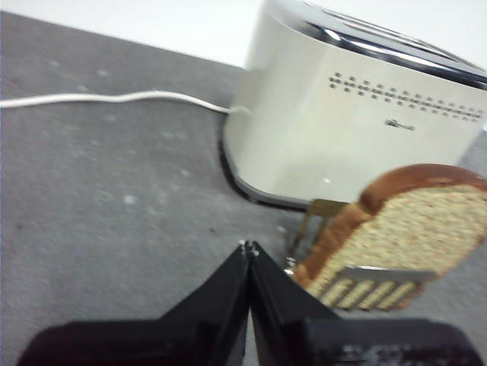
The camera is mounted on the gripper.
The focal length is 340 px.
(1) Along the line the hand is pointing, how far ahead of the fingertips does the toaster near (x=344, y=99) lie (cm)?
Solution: 18.1 cm
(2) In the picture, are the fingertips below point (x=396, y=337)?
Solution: no
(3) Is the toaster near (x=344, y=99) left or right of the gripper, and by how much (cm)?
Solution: 7.9 cm to the right
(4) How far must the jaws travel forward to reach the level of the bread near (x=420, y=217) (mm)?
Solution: 72 mm
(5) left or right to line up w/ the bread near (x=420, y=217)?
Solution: right
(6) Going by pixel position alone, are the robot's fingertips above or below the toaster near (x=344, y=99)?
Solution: below
